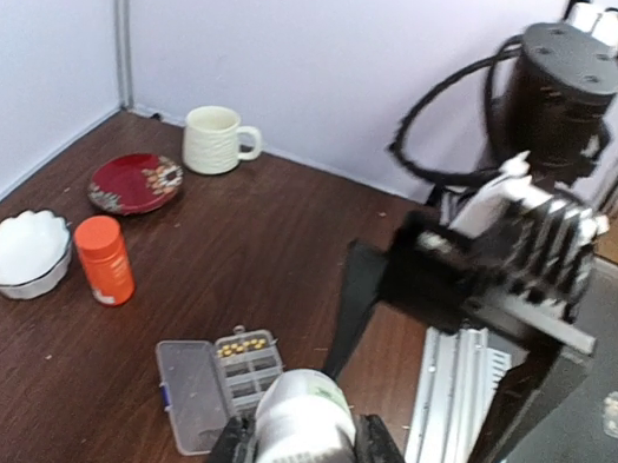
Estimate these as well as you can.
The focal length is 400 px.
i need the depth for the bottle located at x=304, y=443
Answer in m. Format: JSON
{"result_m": 0.082}
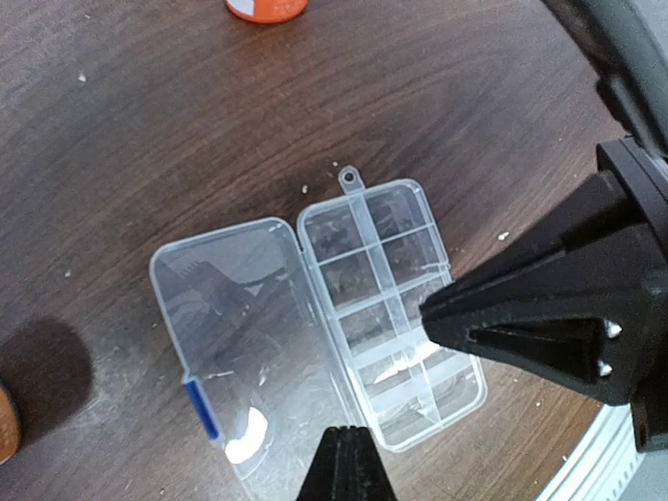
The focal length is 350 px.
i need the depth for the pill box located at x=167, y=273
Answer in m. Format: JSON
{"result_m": 0.153}
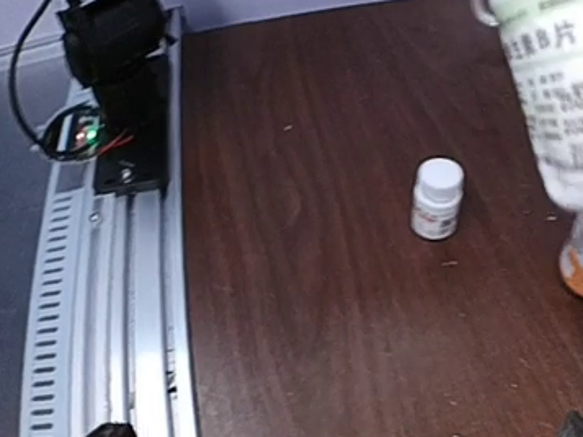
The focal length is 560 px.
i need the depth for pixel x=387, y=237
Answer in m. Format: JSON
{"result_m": 0.415}
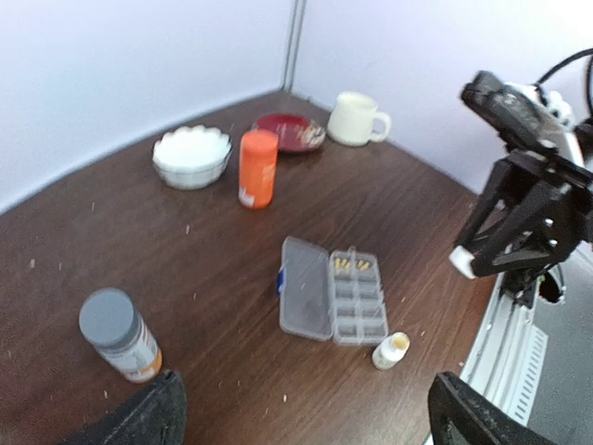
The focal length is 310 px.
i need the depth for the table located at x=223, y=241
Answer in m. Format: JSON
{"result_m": 0.427}
